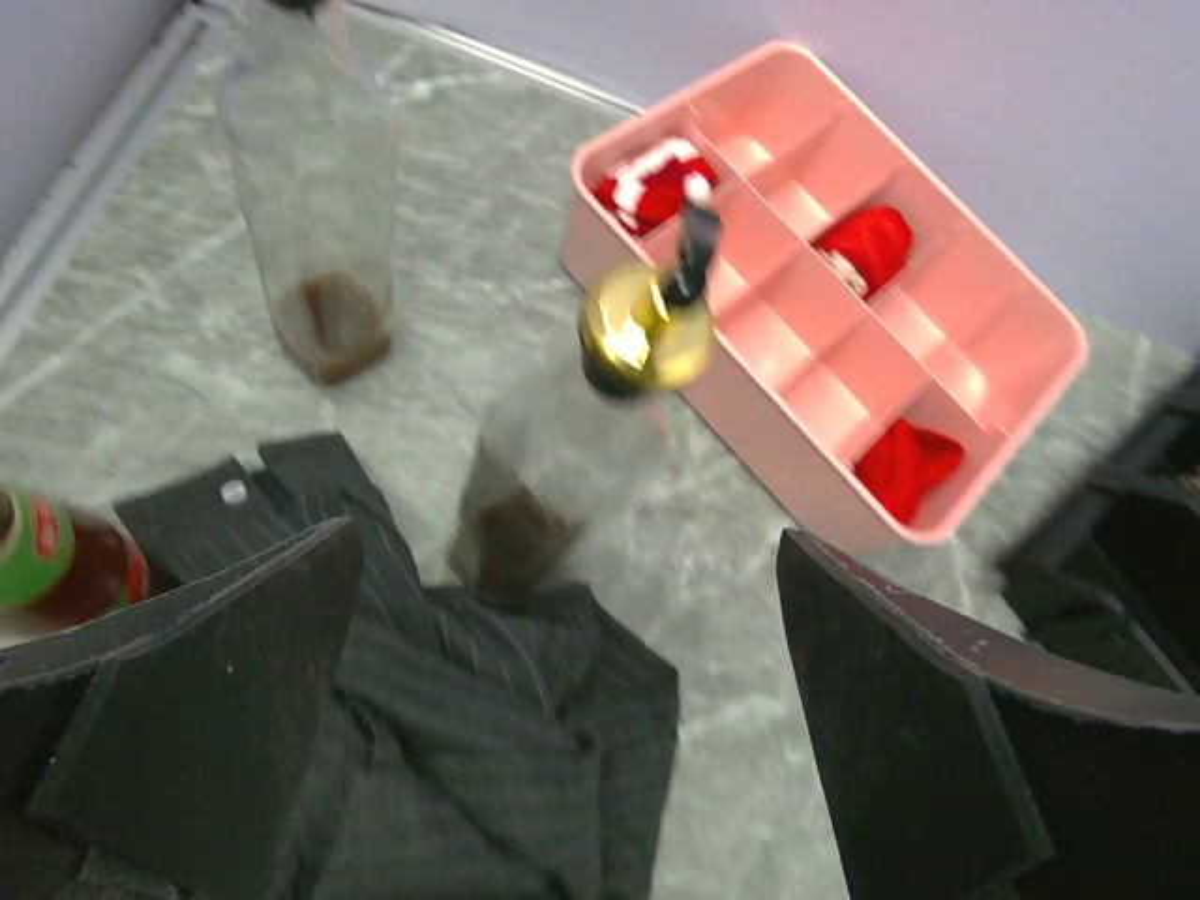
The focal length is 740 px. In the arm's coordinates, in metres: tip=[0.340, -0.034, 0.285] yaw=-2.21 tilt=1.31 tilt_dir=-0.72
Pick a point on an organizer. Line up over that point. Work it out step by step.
Organizer: pixel (1107, 608)
Where the gripper would land: (459, 662)
Error right in the image ≈ 0.375 m
Error up in the image ≈ 0.051 m
Image right, in the arm's axes = (cos(yaw), sin(yaw)) = (cos(-2.21), sin(-2.21)) = (-0.597, -0.803)
Image up, in the arm's axes = (-sin(yaw), cos(yaw)) = (0.803, -0.597)
Move = error right * image right + error up * image up = 0.375 * (-0.597, -0.803) + 0.051 * (0.803, -0.597) = (-0.183, -0.332) m
New position = tip + move = (0.340, -0.034) + (-0.183, -0.332) = (0.157, -0.366) m
Distance to move = sqrt((-0.183)^2 + (-0.332)^2) = 0.379 m
Lined up before the move (within 0.02 m)? 0.379 >= 0.02, so no
